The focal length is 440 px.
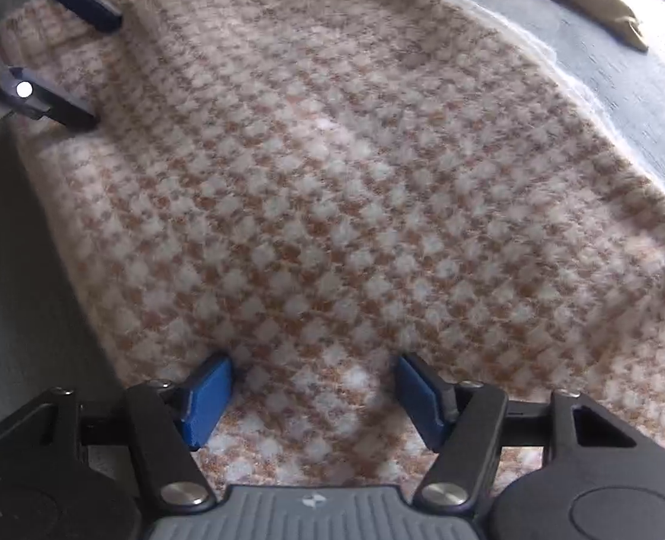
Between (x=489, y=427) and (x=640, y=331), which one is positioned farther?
(x=640, y=331)

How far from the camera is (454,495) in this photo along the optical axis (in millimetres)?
66

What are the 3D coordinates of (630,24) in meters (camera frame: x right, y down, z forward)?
(0.405, -0.331, 0.430)

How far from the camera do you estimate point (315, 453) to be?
141 millimetres

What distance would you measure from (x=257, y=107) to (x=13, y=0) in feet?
1.164

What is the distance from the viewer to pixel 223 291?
17.0 cm

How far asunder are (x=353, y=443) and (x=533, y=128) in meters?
0.173

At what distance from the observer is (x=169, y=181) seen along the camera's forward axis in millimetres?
186

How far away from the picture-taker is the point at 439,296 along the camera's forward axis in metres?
0.178

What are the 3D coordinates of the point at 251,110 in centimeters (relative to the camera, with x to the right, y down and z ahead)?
(-3.9, -7.8, 20.4)

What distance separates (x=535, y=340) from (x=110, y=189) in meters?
0.200

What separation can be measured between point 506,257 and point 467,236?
20mm

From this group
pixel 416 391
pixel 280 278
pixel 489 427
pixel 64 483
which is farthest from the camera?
pixel 280 278

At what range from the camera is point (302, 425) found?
0.144m

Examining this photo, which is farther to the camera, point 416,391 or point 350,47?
point 350,47

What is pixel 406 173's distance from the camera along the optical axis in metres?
0.196

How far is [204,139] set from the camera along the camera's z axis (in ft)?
0.641

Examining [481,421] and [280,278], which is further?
[280,278]

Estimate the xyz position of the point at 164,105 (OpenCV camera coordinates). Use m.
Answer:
(-0.086, -0.085, 0.206)

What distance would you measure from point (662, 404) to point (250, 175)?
0.735 ft

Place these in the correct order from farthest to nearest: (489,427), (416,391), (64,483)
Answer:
(416,391), (489,427), (64,483)

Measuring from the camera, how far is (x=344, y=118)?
208 mm

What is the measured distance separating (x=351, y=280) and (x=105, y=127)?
0.501ft
